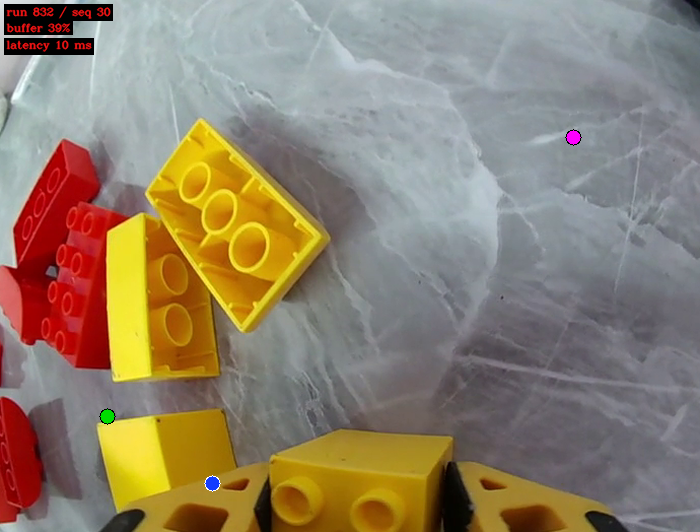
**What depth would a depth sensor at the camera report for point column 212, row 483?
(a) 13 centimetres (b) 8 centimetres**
b

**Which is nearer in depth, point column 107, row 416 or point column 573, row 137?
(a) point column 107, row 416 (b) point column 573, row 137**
b

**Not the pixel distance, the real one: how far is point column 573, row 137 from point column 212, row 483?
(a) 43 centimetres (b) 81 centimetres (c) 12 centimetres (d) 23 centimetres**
c

